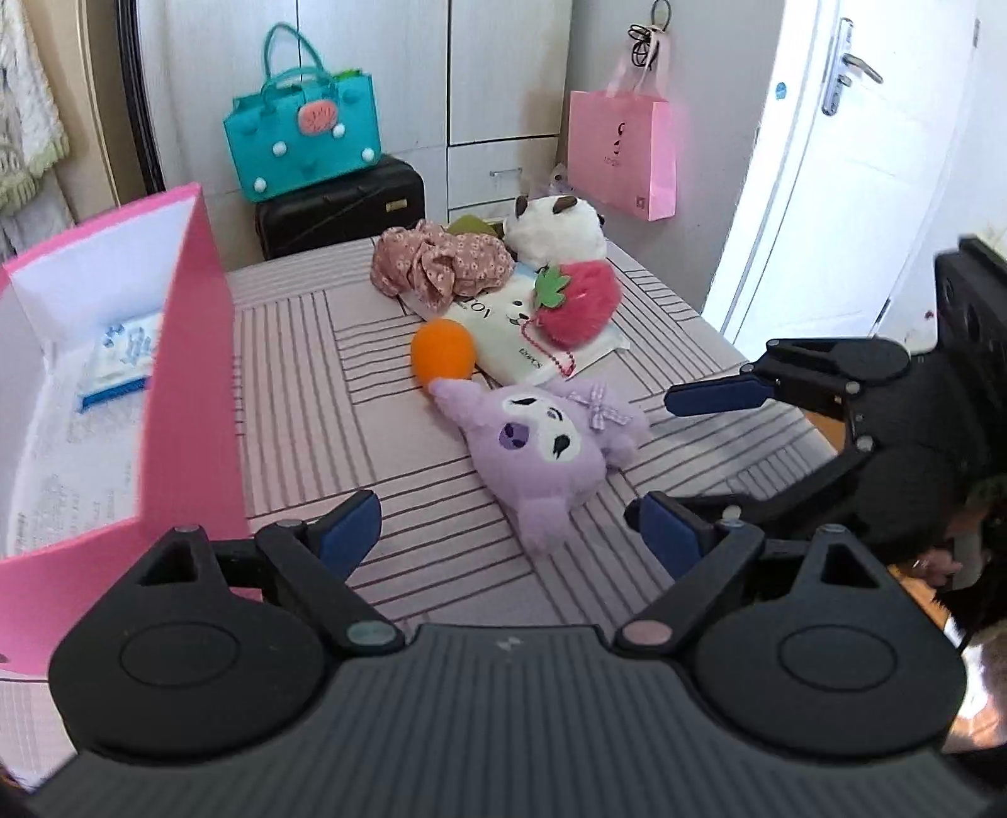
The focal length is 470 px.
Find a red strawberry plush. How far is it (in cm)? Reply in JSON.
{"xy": [579, 302], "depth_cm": 27.6}
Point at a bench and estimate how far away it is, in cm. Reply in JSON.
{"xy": [303, 378], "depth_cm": 28.9}
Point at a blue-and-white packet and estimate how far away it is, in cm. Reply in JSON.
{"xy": [123, 350], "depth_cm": 27.0}
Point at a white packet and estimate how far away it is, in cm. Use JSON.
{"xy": [504, 334], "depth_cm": 30.2}
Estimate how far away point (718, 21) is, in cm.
61.0
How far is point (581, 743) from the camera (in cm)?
3.8
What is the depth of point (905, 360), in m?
0.164
